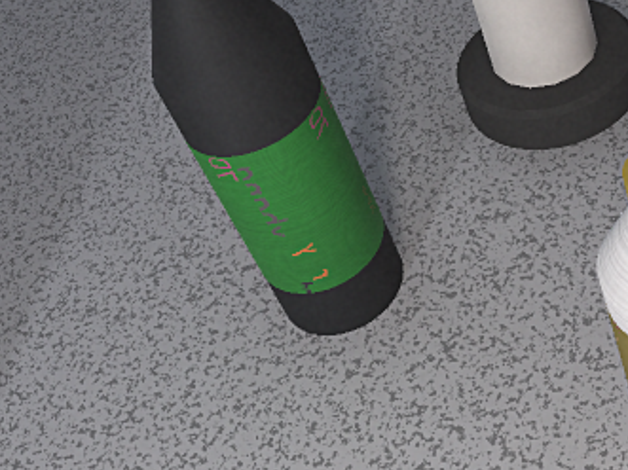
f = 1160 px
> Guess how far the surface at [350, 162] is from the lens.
Close to 0.627 m.
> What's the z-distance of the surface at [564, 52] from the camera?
The camera is 0.695 m from the surface at [564, 52].
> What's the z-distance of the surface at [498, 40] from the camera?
I'd estimate 0.698 m.
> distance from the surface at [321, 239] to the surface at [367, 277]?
Best guess: 0.047 m.
